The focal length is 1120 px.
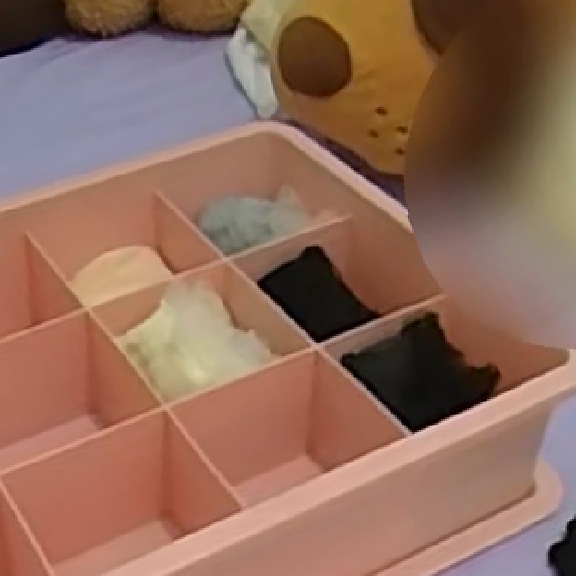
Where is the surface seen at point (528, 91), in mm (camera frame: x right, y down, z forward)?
(123, -102, 585)

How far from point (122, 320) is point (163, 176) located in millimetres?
94

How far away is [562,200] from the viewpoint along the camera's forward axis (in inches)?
23.68

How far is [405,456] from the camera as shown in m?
0.396

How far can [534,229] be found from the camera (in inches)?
23.81

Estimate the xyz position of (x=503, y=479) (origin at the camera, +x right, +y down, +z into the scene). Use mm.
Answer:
(83, 74, 461)

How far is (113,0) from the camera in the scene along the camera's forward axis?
77.7 centimetres

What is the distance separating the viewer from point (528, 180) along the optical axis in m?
0.601

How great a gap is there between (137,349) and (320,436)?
0.087 metres

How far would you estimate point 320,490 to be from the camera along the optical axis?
379mm

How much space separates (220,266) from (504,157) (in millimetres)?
188

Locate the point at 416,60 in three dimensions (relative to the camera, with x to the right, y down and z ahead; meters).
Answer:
(0.066, -0.119, 0.583)

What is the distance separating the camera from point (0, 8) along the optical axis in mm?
791

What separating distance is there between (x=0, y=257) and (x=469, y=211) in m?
0.250

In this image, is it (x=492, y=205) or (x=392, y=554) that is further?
(x=492, y=205)

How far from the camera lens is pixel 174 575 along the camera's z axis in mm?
353

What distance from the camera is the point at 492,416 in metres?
0.413

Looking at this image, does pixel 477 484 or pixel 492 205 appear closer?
pixel 477 484

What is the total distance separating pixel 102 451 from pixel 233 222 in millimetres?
176
